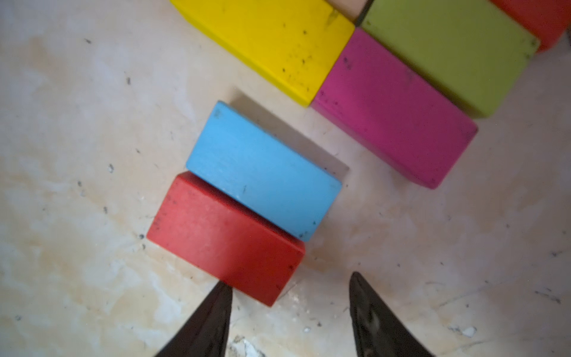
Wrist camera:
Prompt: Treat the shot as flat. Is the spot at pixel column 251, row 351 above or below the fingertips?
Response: below

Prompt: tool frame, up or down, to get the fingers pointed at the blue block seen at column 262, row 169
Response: up

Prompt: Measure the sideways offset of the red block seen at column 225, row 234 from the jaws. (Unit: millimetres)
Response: left: 25 millimetres

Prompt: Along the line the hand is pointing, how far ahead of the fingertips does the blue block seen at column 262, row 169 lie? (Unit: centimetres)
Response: around 0.8 centimetres

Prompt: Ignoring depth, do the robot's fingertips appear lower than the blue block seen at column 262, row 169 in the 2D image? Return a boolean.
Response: true

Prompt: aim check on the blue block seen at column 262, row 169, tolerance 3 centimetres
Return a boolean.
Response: false

